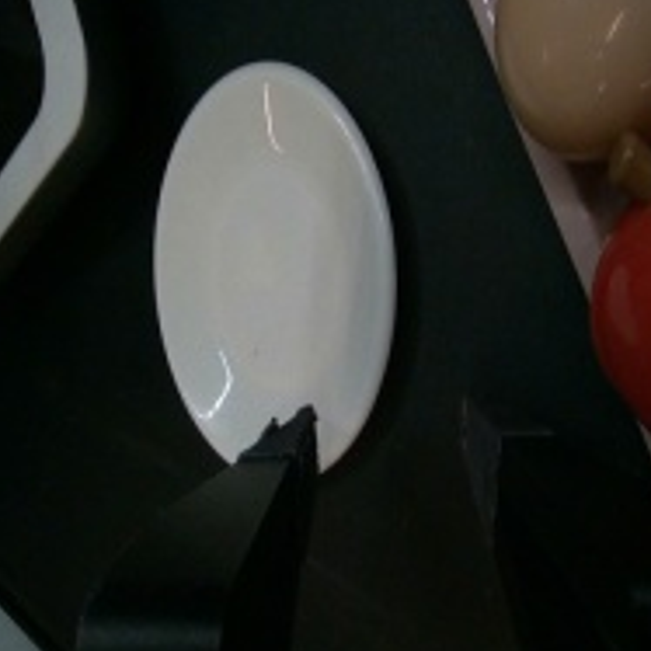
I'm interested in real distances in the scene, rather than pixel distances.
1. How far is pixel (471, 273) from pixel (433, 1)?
The 3D distance between pixel (471, 273) and pixel (433, 1) comes to 5.6 centimeters.
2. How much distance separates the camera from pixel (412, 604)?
The distance between the lens and pixel (412, 604) is 16.1 centimeters.
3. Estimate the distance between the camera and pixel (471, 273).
The distance from the camera to pixel (471, 273) is 14.5 centimeters.
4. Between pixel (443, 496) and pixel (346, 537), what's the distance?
Going straight from pixel (443, 496) to pixel (346, 537) covers 3.8 centimeters.
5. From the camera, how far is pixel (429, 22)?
Pixel (429, 22) has a depth from the camera of 14.9 centimeters.
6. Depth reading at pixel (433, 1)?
From the viewpoint of this photo, pixel (433, 1) is 14.8 centimeters away.
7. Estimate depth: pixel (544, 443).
Relative to the camera, pixel (544, 443) sits at a depth of 10.6 centimeters.
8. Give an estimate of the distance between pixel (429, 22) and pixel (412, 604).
Between pixel (429, 22) and pixel (412, 604), the distance is 12.5 centimeters.
